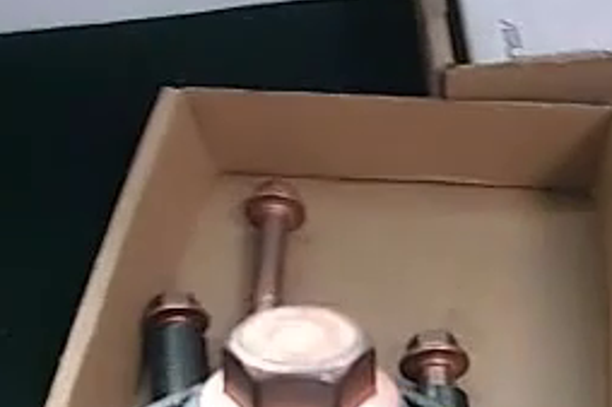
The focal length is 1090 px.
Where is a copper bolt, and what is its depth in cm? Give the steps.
Position in the image: (432, 360)
Edge pixels: (403, 358), (468, 358)
Size in pixels = 468 - 403 = 65 px
True size ≈ 1.9 cm
Depth = focal length * true size / size in pixels = 1090 * 1.9 / 65 = 31.9 cm
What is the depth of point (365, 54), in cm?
43.7
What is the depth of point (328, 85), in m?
0.43
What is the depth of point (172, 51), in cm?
45.4
